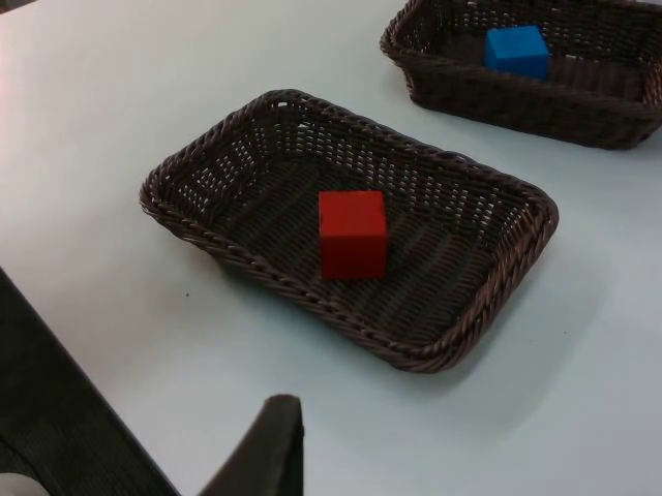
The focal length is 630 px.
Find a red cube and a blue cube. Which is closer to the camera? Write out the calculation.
Red cube: pixel (353, 216), depth ≈ 47.3 cm
Blue cube: pixel (515, 51), depth ≈ 60.7 cm
Compare the depths: 47.3 < 60.7
Closer to the camera: red cube
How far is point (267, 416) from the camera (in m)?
0.104
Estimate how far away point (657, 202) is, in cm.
56.2
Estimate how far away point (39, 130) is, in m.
0.663
